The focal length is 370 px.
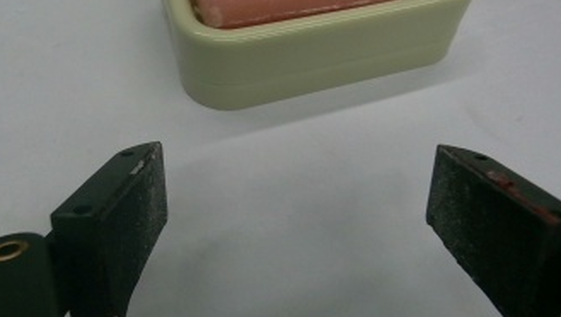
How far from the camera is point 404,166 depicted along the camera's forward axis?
0.137m

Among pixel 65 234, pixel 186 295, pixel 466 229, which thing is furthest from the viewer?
pixel 186 295

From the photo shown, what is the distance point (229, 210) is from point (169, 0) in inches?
3.05

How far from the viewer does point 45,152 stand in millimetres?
130

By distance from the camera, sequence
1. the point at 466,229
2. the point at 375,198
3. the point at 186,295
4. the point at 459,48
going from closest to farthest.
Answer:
the point at 466,229
the point at 186,295
the point at 375,198
the point at 459,48

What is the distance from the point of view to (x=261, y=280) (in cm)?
11.3

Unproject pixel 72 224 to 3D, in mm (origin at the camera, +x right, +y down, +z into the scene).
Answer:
(-36, 11, 62)

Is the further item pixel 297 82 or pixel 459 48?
pixel 459 48

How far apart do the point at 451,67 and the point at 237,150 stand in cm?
10.3

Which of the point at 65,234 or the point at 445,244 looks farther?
the point at 445,244

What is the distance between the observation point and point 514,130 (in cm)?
14.9

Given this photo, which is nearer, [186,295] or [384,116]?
[186,295]

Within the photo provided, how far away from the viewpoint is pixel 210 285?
0.365 ft

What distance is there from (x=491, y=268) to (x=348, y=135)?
74 millimetres

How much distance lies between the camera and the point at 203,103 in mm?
144

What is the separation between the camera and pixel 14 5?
16.9 centimetres

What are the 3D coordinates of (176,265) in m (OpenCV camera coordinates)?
(-0.032, 0.033, 0.113)

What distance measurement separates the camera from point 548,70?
168 mm

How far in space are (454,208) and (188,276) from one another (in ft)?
0.250

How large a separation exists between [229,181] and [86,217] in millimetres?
69

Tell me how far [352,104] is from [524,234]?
9.0cm

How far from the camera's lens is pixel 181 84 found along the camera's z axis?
150mm

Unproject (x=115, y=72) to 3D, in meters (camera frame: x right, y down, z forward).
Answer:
(-0.070, -0.036, 0.151)
